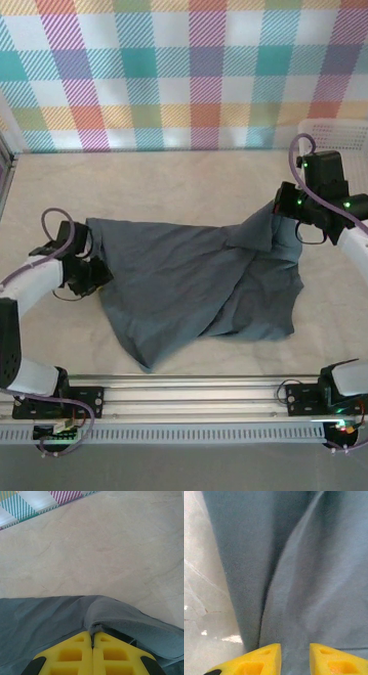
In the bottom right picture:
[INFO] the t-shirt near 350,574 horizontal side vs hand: right
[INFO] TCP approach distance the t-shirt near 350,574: 3.8 cm
